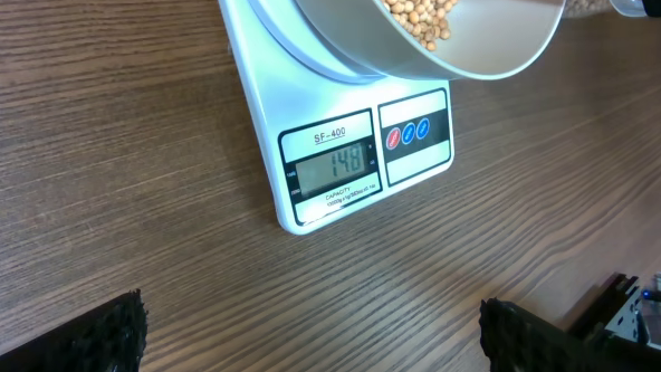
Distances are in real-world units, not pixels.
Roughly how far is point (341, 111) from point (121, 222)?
5.11 inches

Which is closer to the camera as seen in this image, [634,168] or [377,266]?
[377,266]

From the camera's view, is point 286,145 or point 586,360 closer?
point 586,360

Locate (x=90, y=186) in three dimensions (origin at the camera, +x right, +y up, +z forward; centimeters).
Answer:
(-11.1, 0.0, 16.5)

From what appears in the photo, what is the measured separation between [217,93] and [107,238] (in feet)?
0.30

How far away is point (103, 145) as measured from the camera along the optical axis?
0.548 ft

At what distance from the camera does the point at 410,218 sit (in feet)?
0.91

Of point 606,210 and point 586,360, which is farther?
point 606,210

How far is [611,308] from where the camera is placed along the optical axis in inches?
17.27

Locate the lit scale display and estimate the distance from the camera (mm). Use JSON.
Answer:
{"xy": [333, 165], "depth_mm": 214}

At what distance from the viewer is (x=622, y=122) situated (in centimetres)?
48.6

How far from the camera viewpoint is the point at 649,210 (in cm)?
55.2

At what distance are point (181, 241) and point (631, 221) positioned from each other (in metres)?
0.60

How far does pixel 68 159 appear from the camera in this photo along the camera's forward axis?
160 mm

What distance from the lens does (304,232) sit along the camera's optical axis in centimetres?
20.9

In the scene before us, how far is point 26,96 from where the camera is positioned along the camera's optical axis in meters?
0.15

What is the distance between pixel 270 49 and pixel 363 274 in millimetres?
158

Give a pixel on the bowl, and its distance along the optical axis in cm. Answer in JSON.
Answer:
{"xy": [489, 53], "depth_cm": 19.1}

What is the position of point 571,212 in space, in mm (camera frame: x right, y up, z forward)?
(275, -31, 417)
